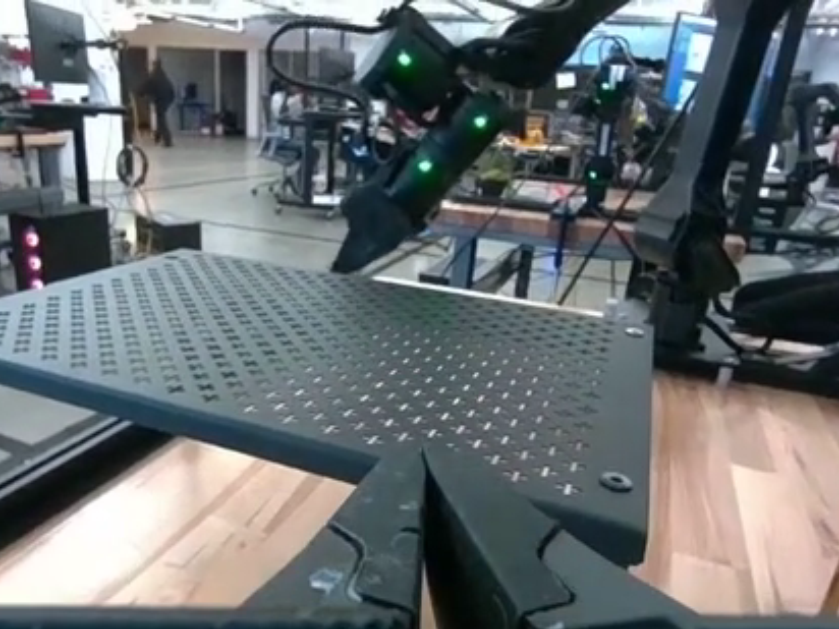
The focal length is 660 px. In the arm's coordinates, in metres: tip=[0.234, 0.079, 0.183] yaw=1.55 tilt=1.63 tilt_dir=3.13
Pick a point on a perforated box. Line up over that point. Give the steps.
Perforated box: pixel (314, 357)
Spot straight below the gripper: below the image
Error right in the image: about -0.030 m
Error up in the image: about 0.185 m
Image right, in the arm's axes = (cos(yaw), sin(yaw)) = (cos(1.55), sin(1.55)) = (0.021, 1.000)
Image up, in the arm's axes = (-sin(yaw), cos(yaw)) = (-1.000, 0.021)
Move = error right * image right + error up * image up = -0.030 * (0.021, 1.000) + 0.185 * (-1.000, 0.021) = (-0.186, -0.026) m
Goal = tip + move = (0.234, 0.079) + (-0.186, -0.026) = (0.048, 0.053) m
Distance to move = sqrt((-0.186)^2 + (-0.026)^2) = 0.188 m
Lined up before moving (within 0.02 m)? 0.188 >= 0.02, so no
